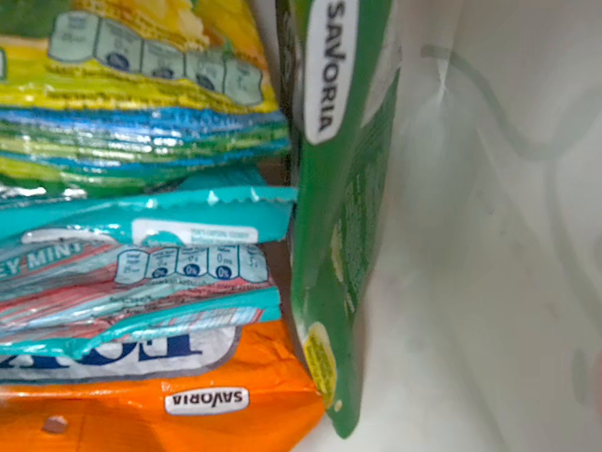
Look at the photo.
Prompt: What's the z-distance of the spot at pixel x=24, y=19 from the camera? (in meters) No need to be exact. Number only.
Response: 0.10

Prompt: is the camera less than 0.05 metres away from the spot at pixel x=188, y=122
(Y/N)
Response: N

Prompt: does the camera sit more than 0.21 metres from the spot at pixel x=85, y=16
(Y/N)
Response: N

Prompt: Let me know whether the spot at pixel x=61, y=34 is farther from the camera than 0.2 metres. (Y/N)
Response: N

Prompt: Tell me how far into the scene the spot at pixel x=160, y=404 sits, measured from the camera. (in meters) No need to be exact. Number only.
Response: 0.13

